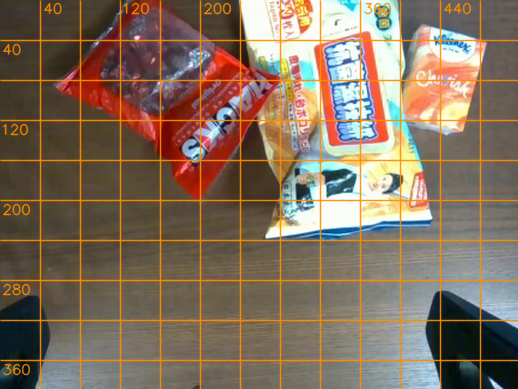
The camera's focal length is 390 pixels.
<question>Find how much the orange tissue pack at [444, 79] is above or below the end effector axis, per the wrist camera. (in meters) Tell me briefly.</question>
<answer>Target offset 0.009m up.</answer>
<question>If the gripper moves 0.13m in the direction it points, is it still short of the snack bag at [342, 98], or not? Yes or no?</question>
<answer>yes</answer>
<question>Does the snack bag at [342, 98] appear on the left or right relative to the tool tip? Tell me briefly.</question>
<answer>Easy: right.</answer>
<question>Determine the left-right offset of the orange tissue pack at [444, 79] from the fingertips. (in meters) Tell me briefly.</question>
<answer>Maybe 0.159m right.</answer>
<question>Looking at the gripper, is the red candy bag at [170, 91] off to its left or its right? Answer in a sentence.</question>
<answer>That's left.</answer>
